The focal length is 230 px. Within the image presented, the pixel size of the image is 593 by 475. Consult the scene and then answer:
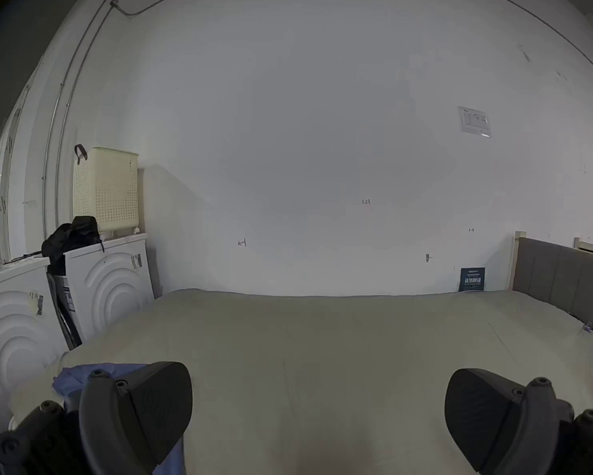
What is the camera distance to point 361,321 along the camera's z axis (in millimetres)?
777

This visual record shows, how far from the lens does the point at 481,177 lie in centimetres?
94.9

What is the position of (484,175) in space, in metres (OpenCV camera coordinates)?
(1.024, -0.380, 0.943)

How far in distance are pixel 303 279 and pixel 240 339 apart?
1.742 feet

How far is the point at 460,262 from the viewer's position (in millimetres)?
1013

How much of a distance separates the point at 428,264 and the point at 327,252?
547 millimetres

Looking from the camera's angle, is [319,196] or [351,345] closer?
[351,345]

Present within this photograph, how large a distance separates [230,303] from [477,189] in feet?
4.651

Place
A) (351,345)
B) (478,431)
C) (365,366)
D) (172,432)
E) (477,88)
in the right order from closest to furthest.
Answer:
1. (478,431)
2. (172,432)
3. (365,366)
4. (351,345)
5. (477,88)

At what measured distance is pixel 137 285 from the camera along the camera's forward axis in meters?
1.056

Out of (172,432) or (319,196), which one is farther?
(319,196)

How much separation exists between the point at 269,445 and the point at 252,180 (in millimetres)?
1097

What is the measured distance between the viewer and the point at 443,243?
3.360ft

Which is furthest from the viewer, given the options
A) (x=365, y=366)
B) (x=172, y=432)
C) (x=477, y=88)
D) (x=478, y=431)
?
(x=477, y=88)

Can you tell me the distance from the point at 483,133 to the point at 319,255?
3.907 ft

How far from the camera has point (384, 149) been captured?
103.1 cm

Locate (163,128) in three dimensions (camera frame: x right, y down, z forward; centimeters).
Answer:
(-85.6, -70.9, 120.7)

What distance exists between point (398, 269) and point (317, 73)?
3.744 feet

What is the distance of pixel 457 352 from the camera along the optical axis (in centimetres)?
48.9

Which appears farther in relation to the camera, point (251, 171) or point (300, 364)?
point (251, 171)

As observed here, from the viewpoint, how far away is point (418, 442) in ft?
0.823

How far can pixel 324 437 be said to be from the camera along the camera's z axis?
0.998 feet

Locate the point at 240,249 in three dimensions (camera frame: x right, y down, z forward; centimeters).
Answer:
(-30.2, 6.0, 119.4)
